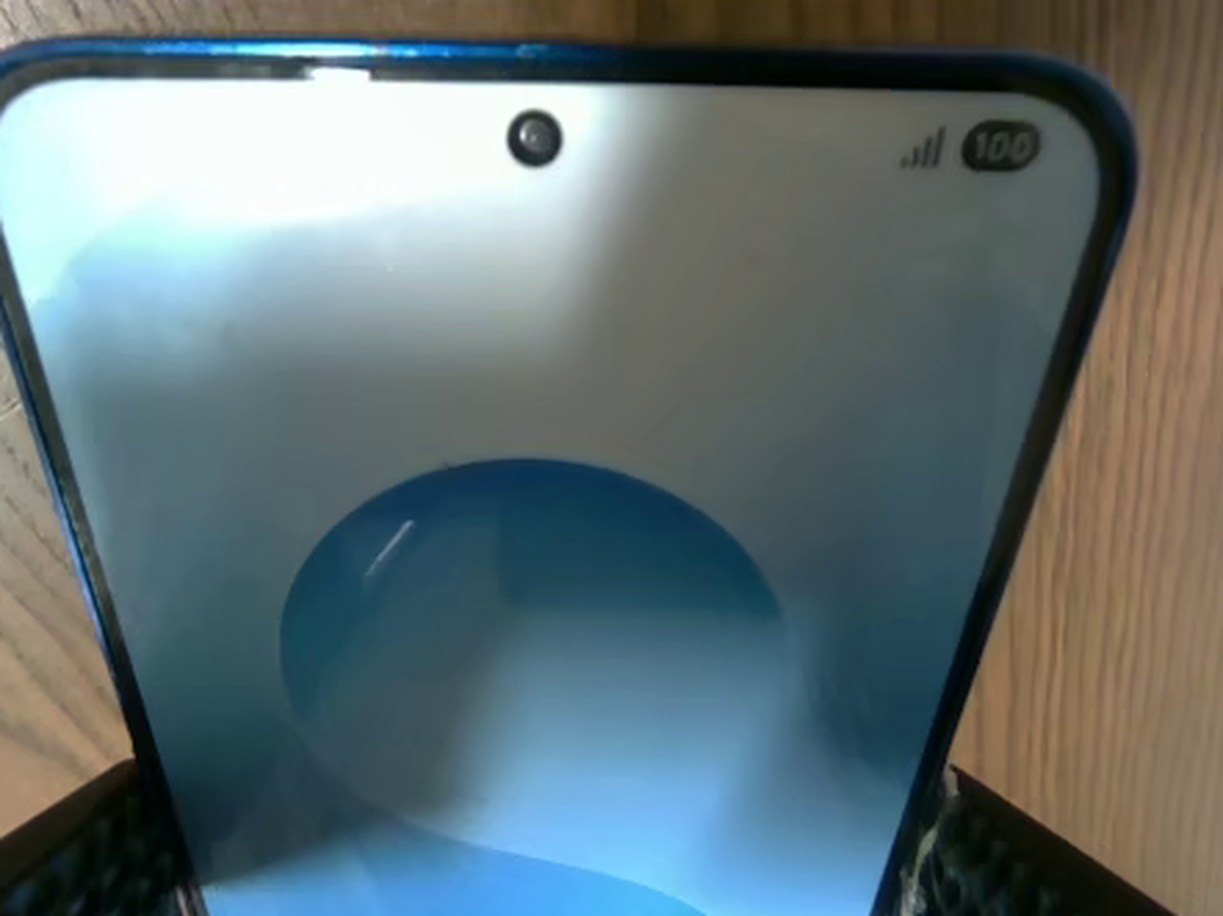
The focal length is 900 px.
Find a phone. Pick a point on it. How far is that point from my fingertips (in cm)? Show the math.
Where the fingertips would meet: pixel (535, 817), depth ≈ 9.5 cm
Phone: pixel (546, 347), depth ≈ 6.7 cm
Ahead = object depth - fingertip depth = 6.7 - 9.5 = -2.8 cm
Right of the fingertips ≈ 0.1 cm
Down from the fingertips ≈ -4.5 cm
Straight-line distance = sqrt(ahead^2 + right^2 + down^2) = sqrt((-2.8)^2 + 0.1^2 + (-4.5)^2) = 5.3 cm
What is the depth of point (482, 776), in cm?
8.4
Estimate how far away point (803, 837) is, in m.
0.087
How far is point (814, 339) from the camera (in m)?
0.065
